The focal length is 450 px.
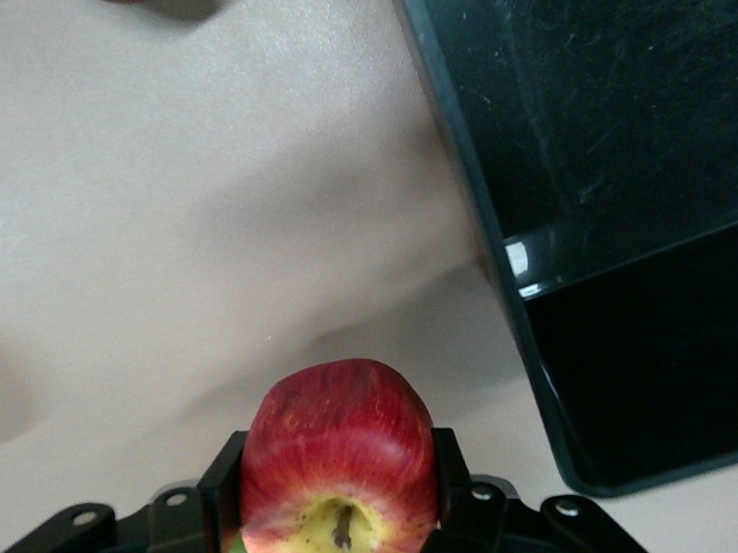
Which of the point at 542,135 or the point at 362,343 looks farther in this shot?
the point at 362,343

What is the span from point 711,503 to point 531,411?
134mm

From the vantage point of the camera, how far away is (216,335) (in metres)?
0.22

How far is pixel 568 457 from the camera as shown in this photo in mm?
121

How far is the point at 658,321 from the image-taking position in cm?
16.7

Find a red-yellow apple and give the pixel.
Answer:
(341, 452)

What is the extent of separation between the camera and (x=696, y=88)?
0.570 ft

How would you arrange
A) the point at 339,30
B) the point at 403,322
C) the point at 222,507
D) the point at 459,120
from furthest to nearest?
the point at 403,322, the point at 339,30, the point at 222,507, the point at 459,120

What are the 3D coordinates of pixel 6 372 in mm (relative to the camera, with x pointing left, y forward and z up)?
(180, 223, -48)

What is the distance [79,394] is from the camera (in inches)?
8.99

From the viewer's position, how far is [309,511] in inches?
5.07

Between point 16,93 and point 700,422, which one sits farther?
point 16,93

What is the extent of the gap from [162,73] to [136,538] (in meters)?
0.16

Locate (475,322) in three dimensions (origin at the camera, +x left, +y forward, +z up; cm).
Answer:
(-5.1, 21.4, -2.2)

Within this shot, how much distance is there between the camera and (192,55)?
0.17 metres

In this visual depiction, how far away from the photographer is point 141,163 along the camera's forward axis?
7.30 inches

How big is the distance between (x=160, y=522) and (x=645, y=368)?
0.497ft

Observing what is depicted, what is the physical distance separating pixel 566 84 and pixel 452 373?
138 mm
